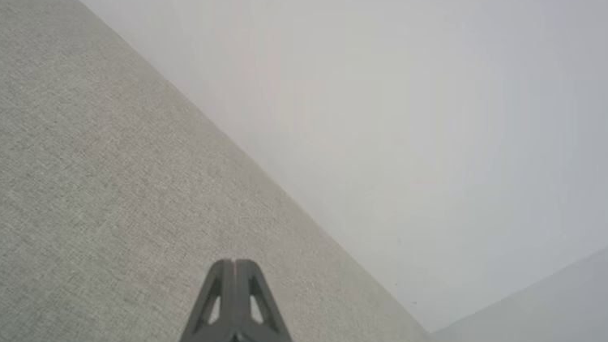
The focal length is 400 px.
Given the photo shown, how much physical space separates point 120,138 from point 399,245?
23.89 inches

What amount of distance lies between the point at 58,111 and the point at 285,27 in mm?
389

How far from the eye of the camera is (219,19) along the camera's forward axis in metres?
0.560

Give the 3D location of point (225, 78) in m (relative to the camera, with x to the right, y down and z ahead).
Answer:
(-0.120, -0.142, 0.600)

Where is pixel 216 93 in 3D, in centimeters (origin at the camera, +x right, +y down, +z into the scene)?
(-13.7, -12.2, 61.1)

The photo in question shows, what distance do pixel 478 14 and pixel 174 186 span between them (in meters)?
0.462

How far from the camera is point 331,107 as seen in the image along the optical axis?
0.624m

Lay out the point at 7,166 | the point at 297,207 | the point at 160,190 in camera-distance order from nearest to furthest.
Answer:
the point at 7,166 < the point at 160,190 < the point at 297,207

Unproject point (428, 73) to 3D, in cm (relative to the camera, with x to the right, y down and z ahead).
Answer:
(16.8, -13.5, 59.2)

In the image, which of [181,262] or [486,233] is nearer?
[181,262]

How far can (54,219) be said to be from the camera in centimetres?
18.2

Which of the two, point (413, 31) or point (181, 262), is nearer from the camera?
point (181, 262)

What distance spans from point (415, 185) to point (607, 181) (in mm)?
285

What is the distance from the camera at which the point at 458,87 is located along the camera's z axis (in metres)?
0.601

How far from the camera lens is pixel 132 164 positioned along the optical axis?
25.5cm

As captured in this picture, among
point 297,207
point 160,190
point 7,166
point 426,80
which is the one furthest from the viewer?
point 426,80

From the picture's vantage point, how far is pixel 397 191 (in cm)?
70.0

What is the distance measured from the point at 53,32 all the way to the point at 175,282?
0.228 metres

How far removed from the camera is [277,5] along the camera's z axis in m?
0.551

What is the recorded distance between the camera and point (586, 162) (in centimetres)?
65.8

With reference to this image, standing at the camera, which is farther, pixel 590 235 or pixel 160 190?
pixel 590 235

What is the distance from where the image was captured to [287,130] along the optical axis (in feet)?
2.107

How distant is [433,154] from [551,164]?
0.577ft
